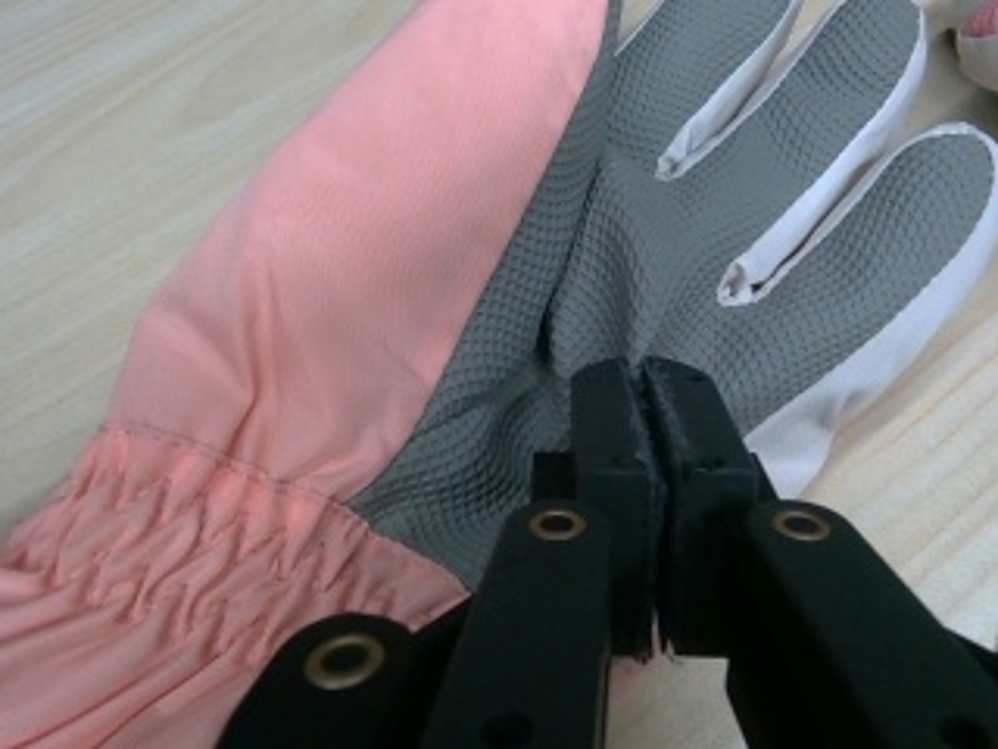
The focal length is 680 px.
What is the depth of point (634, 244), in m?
0.117
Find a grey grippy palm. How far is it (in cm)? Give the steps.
Position in the image: (634, 232)
Edges: (549, 173), (780, 405)
Size in pixels = √((780 − 549)² + (405 − 173)²) = 327 px
Actual size ≈ 5.5 cm
Distance = focal length × actual size / size in pixels = 680 × 5.5 / 327 = 11.4 cm
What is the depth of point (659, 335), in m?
0.113
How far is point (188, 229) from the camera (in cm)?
14.6
